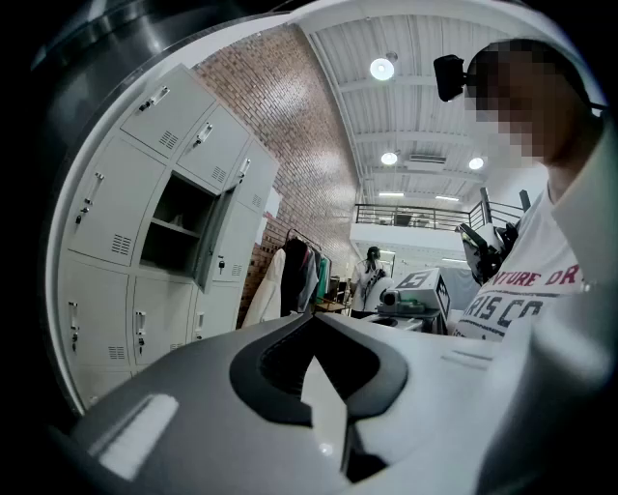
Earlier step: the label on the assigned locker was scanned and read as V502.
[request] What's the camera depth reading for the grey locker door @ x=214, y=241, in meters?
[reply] Roughly 0.48 m
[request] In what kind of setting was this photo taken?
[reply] It was taken in a large indoor space with a brick wall, a high white ceiling and a railed upper level.
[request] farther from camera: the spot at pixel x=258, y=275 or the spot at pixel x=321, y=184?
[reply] The spot at pixel x=321, y=184
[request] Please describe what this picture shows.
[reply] A fisheye view shows a bank of metal lockers with one door open, clothes hanging on a rack, and a person in a printed white shirt standing close to the camera on the right.
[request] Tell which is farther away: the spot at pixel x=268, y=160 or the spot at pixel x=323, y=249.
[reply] The spot at pixel x=323, y=249
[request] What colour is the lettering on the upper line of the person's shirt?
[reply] Dark red
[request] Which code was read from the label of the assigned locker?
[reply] V502
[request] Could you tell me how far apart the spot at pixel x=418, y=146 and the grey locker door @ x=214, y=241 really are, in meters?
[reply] Roughly 6.09 m
